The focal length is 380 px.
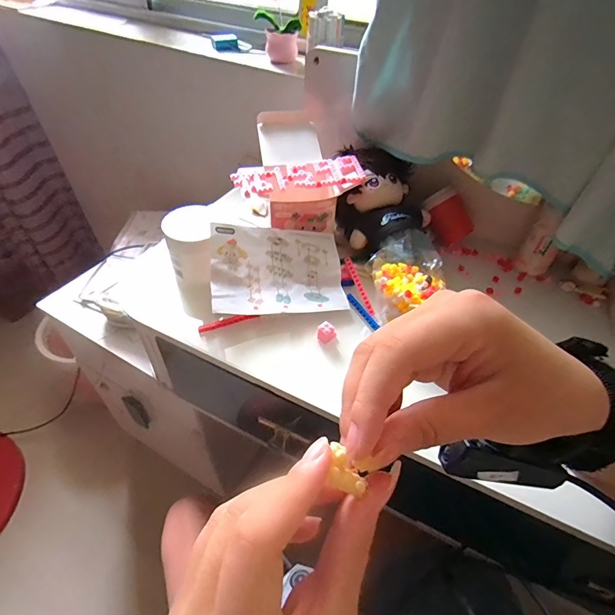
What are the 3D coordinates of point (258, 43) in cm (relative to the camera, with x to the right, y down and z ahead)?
(-9.2, -49.1, 70.0)

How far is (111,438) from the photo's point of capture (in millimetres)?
1135

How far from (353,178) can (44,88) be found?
891mm

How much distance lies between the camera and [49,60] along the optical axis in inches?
33.46

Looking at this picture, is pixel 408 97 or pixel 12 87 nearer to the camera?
pixel 408 97

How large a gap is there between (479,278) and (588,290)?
0.478 ft

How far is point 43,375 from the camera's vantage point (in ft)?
6.055

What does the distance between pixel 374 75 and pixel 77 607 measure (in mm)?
1150

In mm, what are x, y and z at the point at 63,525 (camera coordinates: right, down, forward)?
(-598, 535, 921)

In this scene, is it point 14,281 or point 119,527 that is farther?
point 14,281

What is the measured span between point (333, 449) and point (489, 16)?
47.2cm

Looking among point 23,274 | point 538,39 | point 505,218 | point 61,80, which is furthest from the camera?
point 23,274

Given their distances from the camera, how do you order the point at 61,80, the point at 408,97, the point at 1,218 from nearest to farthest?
the point at 408,97, the point at 61,80, the point at 1,218

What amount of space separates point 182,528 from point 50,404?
1.735 metres

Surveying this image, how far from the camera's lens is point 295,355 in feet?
1.433

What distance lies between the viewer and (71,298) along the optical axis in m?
0.705

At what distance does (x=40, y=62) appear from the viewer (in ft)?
2.834

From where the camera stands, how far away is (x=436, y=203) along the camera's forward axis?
21.50 inches

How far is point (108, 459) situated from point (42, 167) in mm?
867

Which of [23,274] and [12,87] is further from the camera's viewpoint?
[23,274]

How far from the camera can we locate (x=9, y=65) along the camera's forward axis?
0.933m

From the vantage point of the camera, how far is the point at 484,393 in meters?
0.163

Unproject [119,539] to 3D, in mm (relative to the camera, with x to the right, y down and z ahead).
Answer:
(-469, 580, 940)
